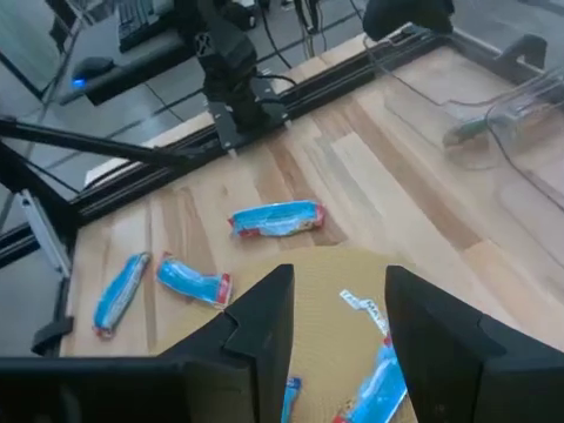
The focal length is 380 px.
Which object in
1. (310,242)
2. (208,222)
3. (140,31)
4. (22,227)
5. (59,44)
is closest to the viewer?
(310,242)

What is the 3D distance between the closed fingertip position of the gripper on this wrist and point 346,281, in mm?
322

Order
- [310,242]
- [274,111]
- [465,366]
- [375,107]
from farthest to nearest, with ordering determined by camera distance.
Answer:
[274,111] > [375,107] > [310,242] > [465,366]

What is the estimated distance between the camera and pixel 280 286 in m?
0.089

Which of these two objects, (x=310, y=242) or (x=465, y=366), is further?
(x=310, y=242)

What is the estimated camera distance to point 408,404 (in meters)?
0.318

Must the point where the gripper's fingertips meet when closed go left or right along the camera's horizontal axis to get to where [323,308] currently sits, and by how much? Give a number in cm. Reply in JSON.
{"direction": "right", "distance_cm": 2.8}

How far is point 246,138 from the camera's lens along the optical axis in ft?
2.134

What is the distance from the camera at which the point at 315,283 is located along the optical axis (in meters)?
0.433

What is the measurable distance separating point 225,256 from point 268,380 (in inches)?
17.80

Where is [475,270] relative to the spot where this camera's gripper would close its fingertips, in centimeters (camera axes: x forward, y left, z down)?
(26.6, -17.9, 4.1)

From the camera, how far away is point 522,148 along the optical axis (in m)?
0.451

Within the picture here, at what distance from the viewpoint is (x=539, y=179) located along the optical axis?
1.355ft

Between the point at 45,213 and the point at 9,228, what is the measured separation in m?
0.172

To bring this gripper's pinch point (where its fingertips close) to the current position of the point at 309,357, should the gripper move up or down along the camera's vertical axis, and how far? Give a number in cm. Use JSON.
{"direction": "down", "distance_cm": 12.7}

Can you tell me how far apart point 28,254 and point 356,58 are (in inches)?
27.04

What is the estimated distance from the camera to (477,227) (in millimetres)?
404

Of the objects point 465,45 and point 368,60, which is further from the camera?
point 368,60

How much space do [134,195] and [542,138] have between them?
624mm

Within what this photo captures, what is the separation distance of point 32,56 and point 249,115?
13.900ft

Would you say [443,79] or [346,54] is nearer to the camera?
[443,79]

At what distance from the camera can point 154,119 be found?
2.747m

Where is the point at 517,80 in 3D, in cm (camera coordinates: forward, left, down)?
(52.2, -33.6, -18.7)

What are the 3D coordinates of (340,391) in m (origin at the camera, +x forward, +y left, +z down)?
(0.347, -0.054, 0.166)

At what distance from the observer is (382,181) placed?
0.500m

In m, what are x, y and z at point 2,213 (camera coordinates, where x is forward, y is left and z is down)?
(2.660, 1.869, 0.012)

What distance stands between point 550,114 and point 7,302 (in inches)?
33.05
